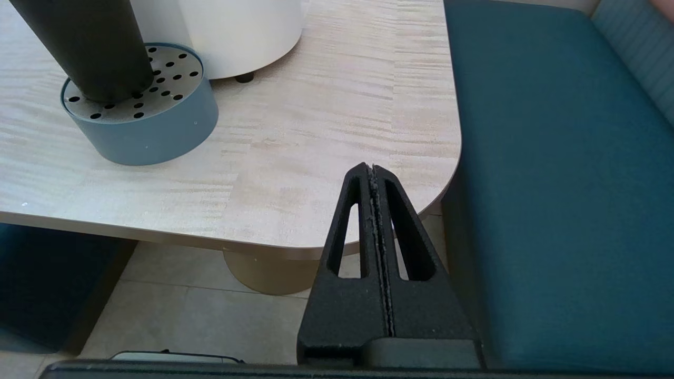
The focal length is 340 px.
Of point (590, 126) and the cup located at (87, 48), the one in front from the camera's view is the cup located at (87, 48).
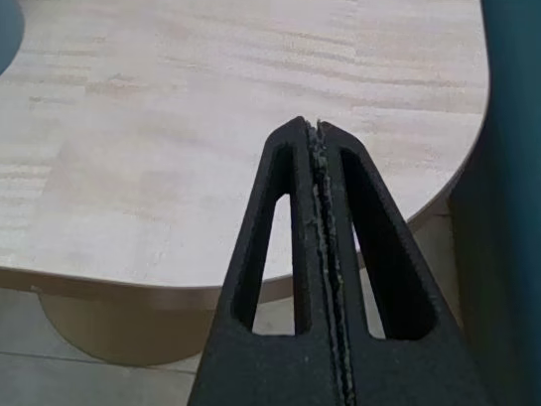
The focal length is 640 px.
Of point (498, 117) and point (62, 120), the one in front from the camera's view is point (62, 120).
